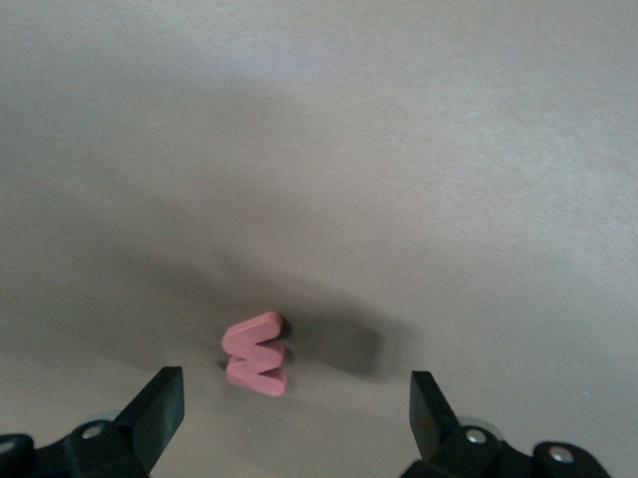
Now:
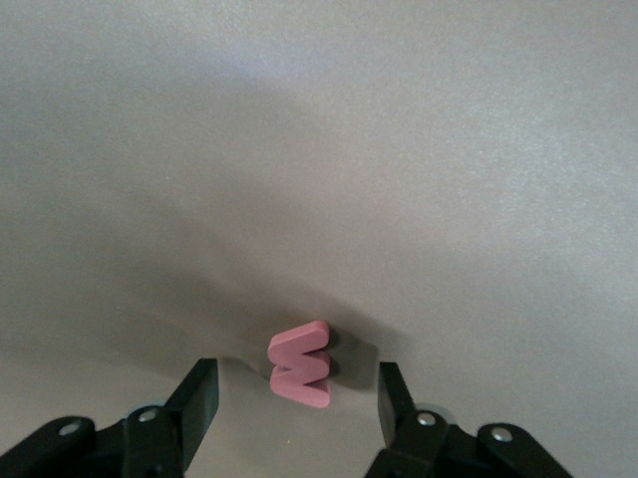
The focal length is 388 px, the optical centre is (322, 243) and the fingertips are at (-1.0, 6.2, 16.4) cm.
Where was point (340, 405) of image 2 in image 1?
[296, 393]
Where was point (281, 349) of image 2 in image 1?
[235, 339]
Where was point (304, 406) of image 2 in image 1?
[258, 394]
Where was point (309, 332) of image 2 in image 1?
[260, 323]
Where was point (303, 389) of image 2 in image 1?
[257, 378]
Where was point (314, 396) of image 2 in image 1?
[268, 385]
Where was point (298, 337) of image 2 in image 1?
[250, 328]
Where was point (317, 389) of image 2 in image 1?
[271, 378]
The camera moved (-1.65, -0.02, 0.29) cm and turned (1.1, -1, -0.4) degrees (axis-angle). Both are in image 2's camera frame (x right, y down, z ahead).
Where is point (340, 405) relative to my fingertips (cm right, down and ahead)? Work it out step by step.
Match in image 1: (296, 393)
Lens distortion: small
Without the rotation = (296, 393) rotated by (-1.1, 1, 0.4) degrees = (302, 401)
Disparity in x = 302 - 340 = -38 px
Pixels from centre = 302 - 322 = -20 px
Depth = (focal length · move right - pixels from centre · move ahead) / disparity = (388 · (-1.65) - (-20) · 0.29) / (-38) = (-640.2 - (-5.8)) / (-38) = -634.4 / (-38) = 16.7 cm
Right of the camera = (x - centre x) · depth / focal length = (340 - 322) · 16.7 / 388 = 0.8 cm
Down from the camera = (y - centre y) · depth / focal length = (405 - 243) · 16.7 / 388 = 7.0 cm
From the fingertips = (right, down, depth) - fingertips = (0.8, 7.0, 16.7) - (-1.0, 6.2, 16.4) = (1.8, 0.8, 0.3) cm
Is that point where the fingertips would close? yes
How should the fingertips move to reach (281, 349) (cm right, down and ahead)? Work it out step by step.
Match in image 1: (235, 339)
Lens distortion: small
Without the rotation = (235, 339) rotated by (-1.1, 1, 0.4) degrees = (241, 346)
Disparity in x = 241 - 281 = -40 px
Pixels from centre = 241 - 322 = -81 px
Depth = (focal length · move right - pixels from centre · move ahead) / disparity = (388 · (-1.65) - (-81) · 0.29) / (-40) = (-640.2 - (-23.49)) / (-40) = -616.71 / (-40) = 15.4 cm
Right of the camera = (x - centre x) · depth / focal length = (281 - 322) · 15.4 / 388 = -1.6 cm
Down from the camera = (y - centre y) · depth / focal length = (349 - 243) · 15.4 / 388 = 4.2 cm
From the fingertips = (right, down, depth) - fingertips = (-1.6, 4.2, 15.4) - (-1.0, 6.2, 16.4) = (-0.6, -2.0, -1.0) cm
Is that point where the fingertips would close? no
